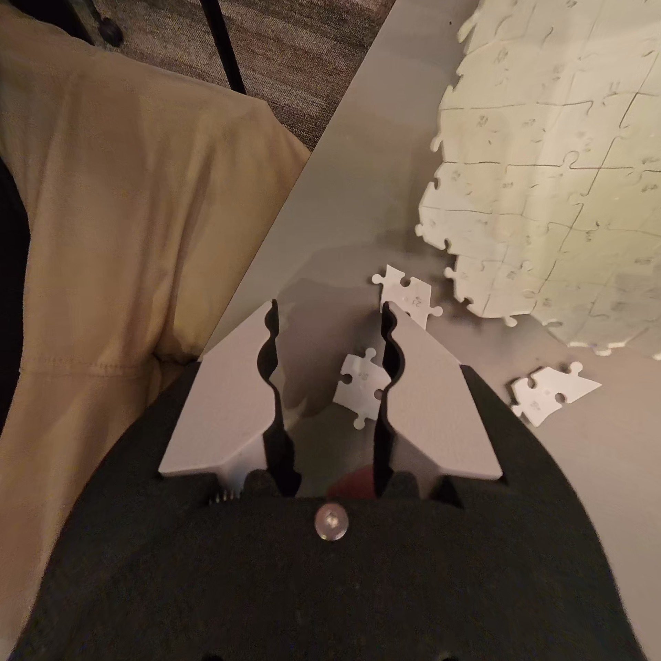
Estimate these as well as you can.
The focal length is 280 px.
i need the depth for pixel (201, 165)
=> 177 millimeters.
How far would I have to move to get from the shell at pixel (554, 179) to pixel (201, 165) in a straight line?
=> 198 millimeters.
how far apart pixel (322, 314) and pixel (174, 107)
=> 163 millimeters.
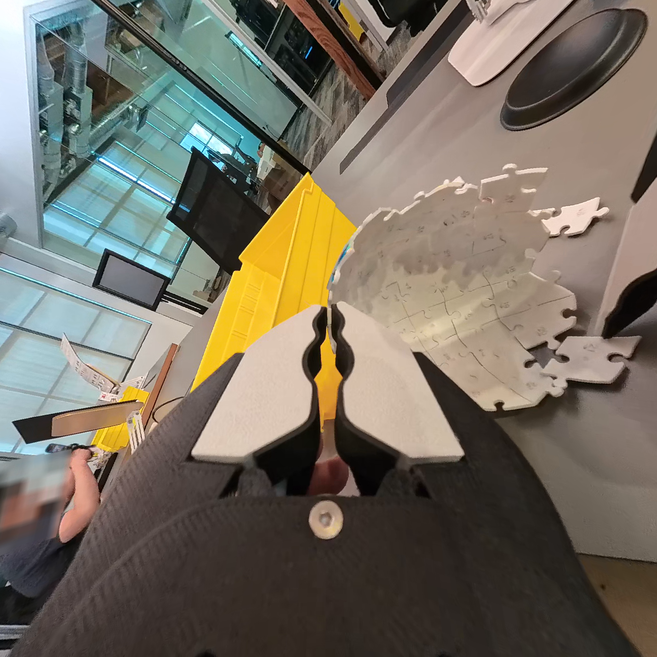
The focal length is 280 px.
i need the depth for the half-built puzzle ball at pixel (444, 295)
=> 185 millimeters.
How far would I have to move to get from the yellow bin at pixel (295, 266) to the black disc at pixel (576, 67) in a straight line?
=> 263 millimeters.
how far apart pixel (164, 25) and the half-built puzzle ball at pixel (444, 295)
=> 5896 millimeters.
